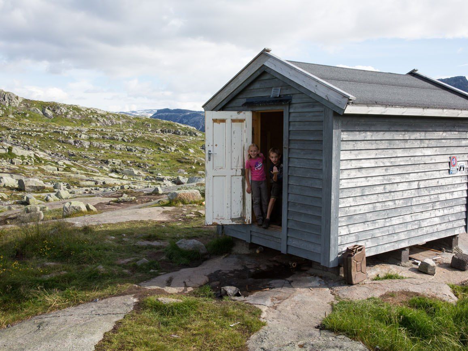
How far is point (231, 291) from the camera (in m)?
6.371
